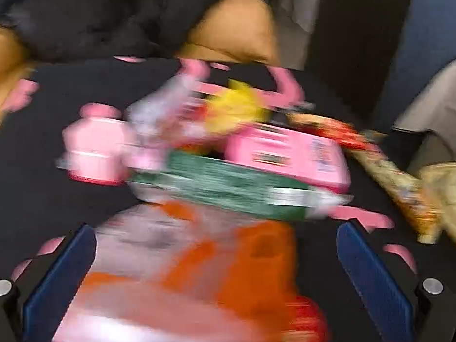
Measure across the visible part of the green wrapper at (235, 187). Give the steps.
Real span ≈ 15.2 cm
Endpoints: (137, 171), (340, 204)
Span in pixels = √((340 − 137)² + (204 − 171)²) = 206 px
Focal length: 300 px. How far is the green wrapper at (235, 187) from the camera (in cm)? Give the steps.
Depth = focal length × real span / span in pixels = 300 × 15.2 / 206 = 22.1 cm
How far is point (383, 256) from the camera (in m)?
0.081
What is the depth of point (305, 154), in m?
0.280
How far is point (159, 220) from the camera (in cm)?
20.5
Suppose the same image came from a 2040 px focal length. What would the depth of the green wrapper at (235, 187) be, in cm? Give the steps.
Depth = focal length × real span / span in pixels = 2040 × 15.2 / 206 = 150.5 cm
